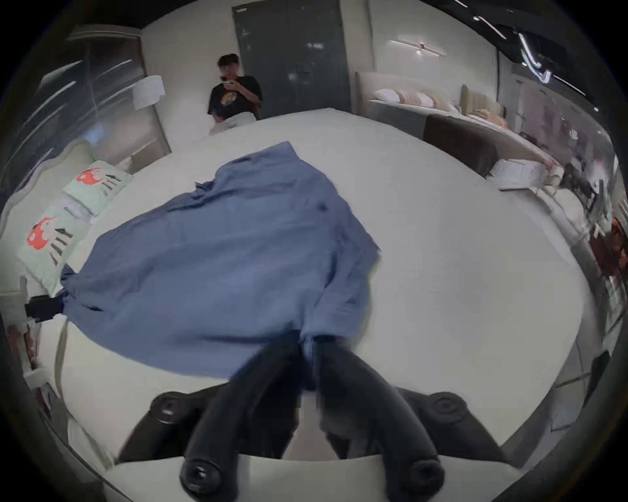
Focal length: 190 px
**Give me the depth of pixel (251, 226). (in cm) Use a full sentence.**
The distance between the lens and pixel (251, 226) is 19.3 centimetres.

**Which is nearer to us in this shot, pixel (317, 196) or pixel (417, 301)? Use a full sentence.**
Comparing how far pixel (317, 196) and pixel (417, 301) are from the camera, the nearer is pixel (417, 301).

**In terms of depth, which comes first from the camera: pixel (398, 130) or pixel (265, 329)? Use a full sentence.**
For pixel (398, 130) versus pixel (265, 329), closer to the camera is pixel (265, 329).

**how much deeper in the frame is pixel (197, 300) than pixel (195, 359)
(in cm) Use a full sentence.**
The front-to-back separation from pixel (195, 359) back to pixel (197, 300) is 3.4 centimetres.

